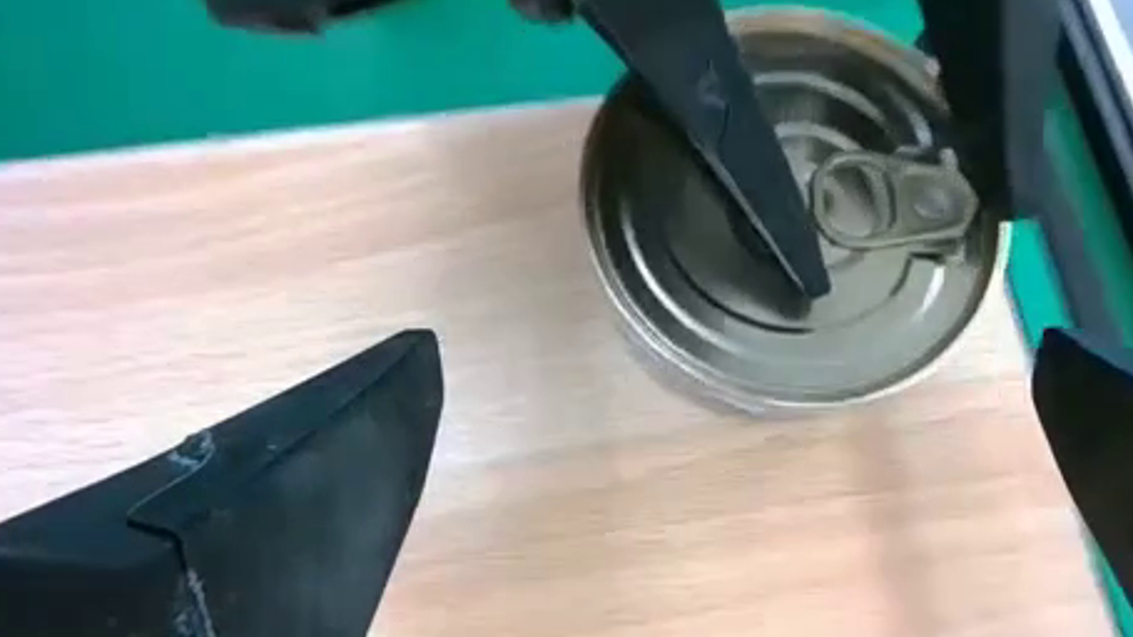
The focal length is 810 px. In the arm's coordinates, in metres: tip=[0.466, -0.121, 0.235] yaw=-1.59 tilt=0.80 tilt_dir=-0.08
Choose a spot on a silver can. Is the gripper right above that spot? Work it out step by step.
Silver can: pixel (770, 352)
Going straight down, the gripper lands at: (705, 480)
Gap right in the picture ≈ 0.009 m
Gap up in the picture ≈ 0.017 m
Picture right, in the arm's axes = (cos(yaw), sin(yaw)) = (cos(-1.59), sin(-1.59)) = (-0.019, -1.000)
Picture up, in the arm's axes = (-sin(yaw), cos(yaw)) = (1.000, -0.019)
Move = gap right × picture right + gap up × picture up = 0.009 × (-0.019, -1.000) + 0.017 × (1.000, -0.019) = (0.017, -0.009) m
Goal = tip + move = (0.466, -0.121) + (0.017, -0.009) = (0.483, -0.130) m
Distance to move = √(0.017² + (-0.009)²) = 0.019 m
Lined up (within 0.02 m)? 0.019 < 0.02, so yes
